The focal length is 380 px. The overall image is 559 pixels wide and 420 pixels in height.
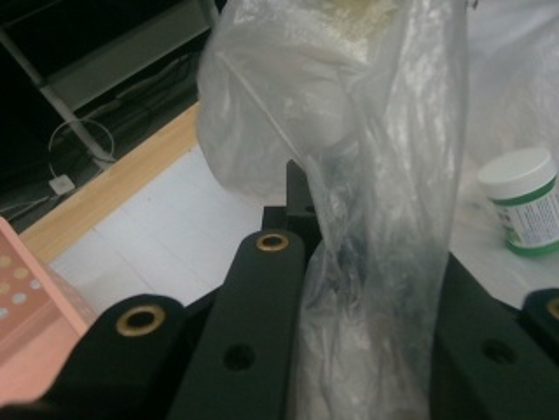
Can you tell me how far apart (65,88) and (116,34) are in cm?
28.6

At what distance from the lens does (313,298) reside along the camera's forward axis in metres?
0.079

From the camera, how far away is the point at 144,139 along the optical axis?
1.719m

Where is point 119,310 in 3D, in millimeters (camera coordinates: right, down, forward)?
(-27, 17, 66)

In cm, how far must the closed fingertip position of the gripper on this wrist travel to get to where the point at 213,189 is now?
25.7

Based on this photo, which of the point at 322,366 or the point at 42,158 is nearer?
the point at 322,366

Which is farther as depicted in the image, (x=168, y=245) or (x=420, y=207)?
(x=168, y=245)

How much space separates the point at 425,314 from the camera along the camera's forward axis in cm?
6.4

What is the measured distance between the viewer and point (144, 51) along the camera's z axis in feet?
5.265

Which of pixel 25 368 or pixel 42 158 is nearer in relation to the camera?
pixel 25 368

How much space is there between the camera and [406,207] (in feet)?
0.237

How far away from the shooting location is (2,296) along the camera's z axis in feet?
0.949

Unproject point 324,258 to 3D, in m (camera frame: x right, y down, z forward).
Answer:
(0.010, 0.011, 0.084)

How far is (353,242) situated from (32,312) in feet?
1.039

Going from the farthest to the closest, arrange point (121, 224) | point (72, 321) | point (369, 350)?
point (121, 224) → point (72, 321) → point (369, 350)

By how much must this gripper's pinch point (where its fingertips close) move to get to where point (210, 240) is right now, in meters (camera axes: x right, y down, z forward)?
(-0.067, 0.029, 0.208)

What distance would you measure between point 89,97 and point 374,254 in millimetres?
1718

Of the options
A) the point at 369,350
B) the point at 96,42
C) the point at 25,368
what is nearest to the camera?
the point at 369,350

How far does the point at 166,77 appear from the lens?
2040 mm

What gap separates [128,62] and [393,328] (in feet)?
5.778

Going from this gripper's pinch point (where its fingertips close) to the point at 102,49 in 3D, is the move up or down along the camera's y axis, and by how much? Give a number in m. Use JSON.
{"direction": "up", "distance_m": 0.615}

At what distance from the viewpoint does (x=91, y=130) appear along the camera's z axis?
155.4 cm

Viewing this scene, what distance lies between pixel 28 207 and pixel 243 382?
185.9 centimetres

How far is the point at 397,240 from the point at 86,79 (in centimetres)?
170.8

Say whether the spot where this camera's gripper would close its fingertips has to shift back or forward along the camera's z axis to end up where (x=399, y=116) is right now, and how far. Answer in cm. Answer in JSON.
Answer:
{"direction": "back", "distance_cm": 3.1}

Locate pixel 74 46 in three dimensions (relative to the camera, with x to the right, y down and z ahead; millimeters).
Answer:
(-754, -602, 1434)

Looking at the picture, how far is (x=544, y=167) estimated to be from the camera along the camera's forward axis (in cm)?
19.7
